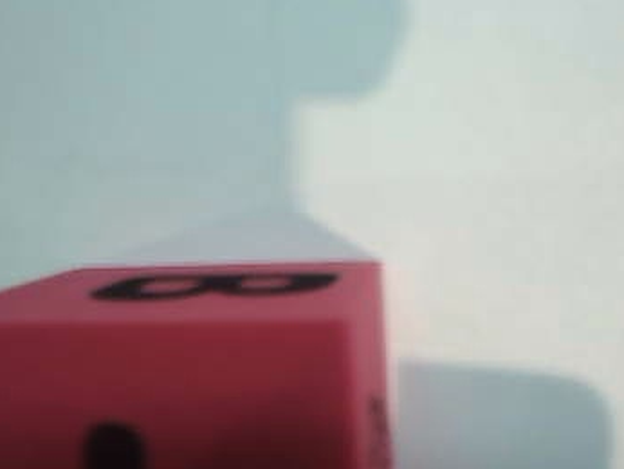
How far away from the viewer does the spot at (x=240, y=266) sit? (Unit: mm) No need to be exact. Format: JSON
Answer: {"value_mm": 129}
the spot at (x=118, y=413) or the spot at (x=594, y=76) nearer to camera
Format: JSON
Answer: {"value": "spot at (x=118, y=413)"}
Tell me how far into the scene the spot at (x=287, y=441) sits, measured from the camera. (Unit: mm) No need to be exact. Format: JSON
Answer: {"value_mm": 77}
